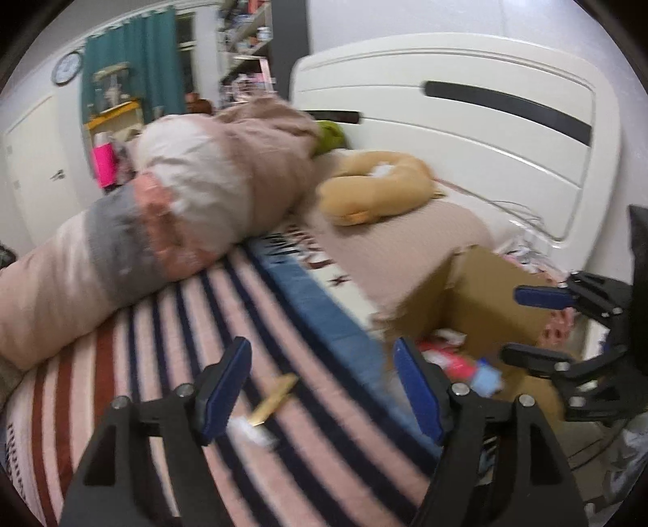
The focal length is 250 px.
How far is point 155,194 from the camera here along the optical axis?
1.391 ft

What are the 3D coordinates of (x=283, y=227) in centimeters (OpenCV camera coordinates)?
(-11.4, -13.3, 69.1)

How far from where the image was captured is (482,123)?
1.550 feet

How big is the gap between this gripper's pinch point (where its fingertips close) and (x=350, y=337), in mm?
276

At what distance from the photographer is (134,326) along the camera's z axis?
424 mm

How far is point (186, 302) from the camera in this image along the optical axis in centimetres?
48.2

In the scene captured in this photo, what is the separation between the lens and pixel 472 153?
21.18 inches

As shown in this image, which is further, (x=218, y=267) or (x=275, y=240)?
(x=275, y=240)

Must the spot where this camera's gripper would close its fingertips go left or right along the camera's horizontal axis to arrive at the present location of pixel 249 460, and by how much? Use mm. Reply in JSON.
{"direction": "left", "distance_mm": 95}

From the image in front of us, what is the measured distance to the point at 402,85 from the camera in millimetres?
619

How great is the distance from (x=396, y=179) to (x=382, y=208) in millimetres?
97

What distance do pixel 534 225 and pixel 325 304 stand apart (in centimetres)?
56.7

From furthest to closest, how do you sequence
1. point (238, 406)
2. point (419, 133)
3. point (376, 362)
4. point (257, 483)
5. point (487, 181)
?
point (419, 133), point (487, 181), point (376, 362), point (238, 406), point (257, 483)

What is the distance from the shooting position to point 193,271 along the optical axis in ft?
1.772

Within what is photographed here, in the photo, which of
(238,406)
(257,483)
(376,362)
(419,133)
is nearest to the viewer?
(257,483)

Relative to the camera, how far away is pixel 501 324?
258 mm

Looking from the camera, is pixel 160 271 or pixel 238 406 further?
pixel 160 271

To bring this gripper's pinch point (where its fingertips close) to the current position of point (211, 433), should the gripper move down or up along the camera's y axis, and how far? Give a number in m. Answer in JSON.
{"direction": "down", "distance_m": 0.019}

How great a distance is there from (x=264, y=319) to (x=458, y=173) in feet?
2.122

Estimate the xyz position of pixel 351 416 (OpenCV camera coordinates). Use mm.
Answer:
(37, 189, 293)

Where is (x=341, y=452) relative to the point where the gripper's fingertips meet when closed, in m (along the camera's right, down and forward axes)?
(0.023, 0.188, 0.122)

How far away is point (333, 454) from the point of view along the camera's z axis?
251 mm

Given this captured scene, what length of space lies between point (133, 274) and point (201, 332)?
208 mm

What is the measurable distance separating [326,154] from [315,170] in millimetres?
108

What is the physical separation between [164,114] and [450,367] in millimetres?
2895

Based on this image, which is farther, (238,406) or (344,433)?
(238,406)

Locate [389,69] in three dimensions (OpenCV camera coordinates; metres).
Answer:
(0.232, -0.714, 0.622)
